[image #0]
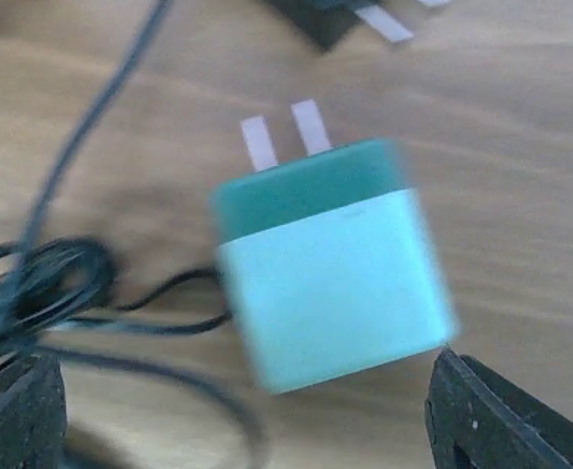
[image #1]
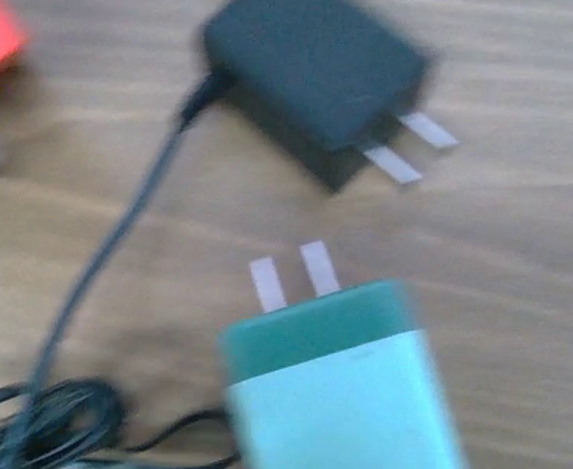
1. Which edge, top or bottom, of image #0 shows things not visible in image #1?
bottom
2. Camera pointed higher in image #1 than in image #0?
yes
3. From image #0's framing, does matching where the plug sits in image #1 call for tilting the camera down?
no
